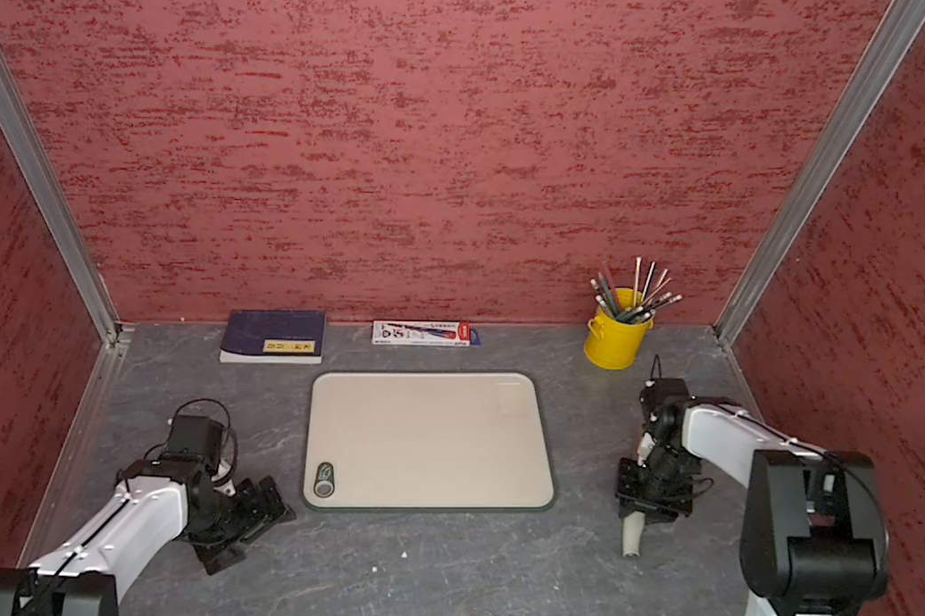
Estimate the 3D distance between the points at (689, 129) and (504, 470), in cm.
58.4
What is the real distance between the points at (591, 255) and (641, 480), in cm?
44.6
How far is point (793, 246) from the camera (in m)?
1.082
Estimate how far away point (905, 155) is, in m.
0.848
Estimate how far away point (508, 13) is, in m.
0.833
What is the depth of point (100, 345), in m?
1.259
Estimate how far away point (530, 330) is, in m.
1.231
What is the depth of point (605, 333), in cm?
111.6
